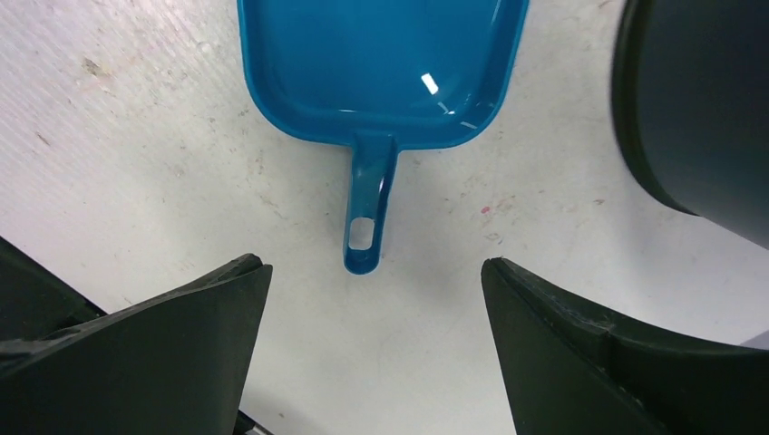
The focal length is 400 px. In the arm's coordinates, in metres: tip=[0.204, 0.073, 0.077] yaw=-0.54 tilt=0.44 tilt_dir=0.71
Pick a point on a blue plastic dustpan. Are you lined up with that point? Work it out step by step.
Blue plastic dustpan: pixel (377, 74)
Spot straight below the gripper: (357, 199)
Offset right in the picture: about 0.012 m
Offset up in the picture: about 0.061 m
Picture right, in the arm's axes = (cos(yaw), sin(yaw)) = (cos(-0.54), sin(-0.54)) = (0.858, -0.514)
Picture up, in the arm's axes = (-sin(yaw), cos(yaw)) = (0.514, 0.858)
Move = offset right * picture right + offset up * picture up = 0.012 * (0.858, -0.514) + 0.061 * (0.514, 0.858) = (0.042, 0.046) m
New position = tip + move = (0.204, 0.073) + (0.042, 0.046) = (0.246, 0.119) m
Length of the move = sqrt(0.042^2 + 0.046^2) = 0.062 m
Lined up (within 0.02 m)? 0.062 >= 0.02, so no
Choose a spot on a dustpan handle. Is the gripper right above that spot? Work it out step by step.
Dustpan handle: pixel (374, 149)
Spot straight below the gripper: (357, 199)
Offset right in the picture: about 0.008 m
Offset up in the picture: about 0.027 m
Picture right, in the arm's axes = (cos(yaw), sin(yaw)) = (cos(-0.54), sin(-0.54)) = (0.858, -0.514)
Picture up, in the arm's axes = (-sin(yaw), cos(yaw)) = (0.514, 0.858)
Move = offset right * picture right + offset up * picture up = 0.008 * (0.858, -0.514) + 0.027 * (0.514, 0.858) = (0.021, 0.019) m
New position = tip + move = (0.204, 0.073) + (0.021, 0.019) = (0.225, 0.092) m
Length of the move = sqrt(0.021^2 + 0.019^2) = 0.028 m
Lined up (within 0.02 m)? 0.028 >= 0.02, so no
